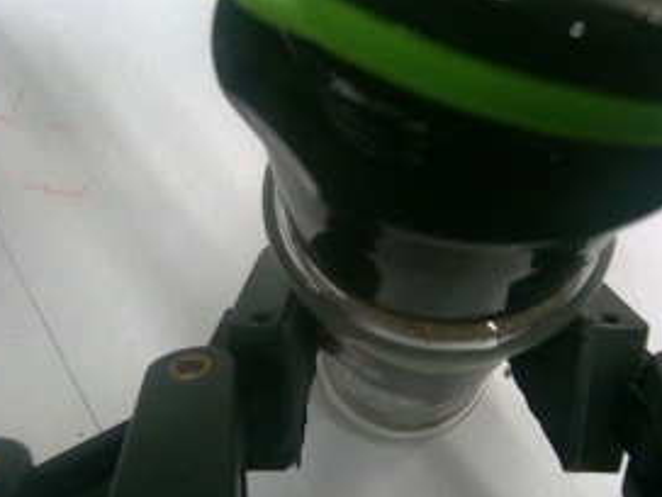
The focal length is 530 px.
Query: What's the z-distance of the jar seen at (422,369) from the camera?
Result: 2.6 in
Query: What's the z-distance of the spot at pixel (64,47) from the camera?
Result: 7.4 in
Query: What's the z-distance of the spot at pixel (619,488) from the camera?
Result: 4.5 in
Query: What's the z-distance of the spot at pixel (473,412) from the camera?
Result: 4.9 in
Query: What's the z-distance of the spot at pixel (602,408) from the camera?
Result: 2.8 in
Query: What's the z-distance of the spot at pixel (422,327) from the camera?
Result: 2.4 in
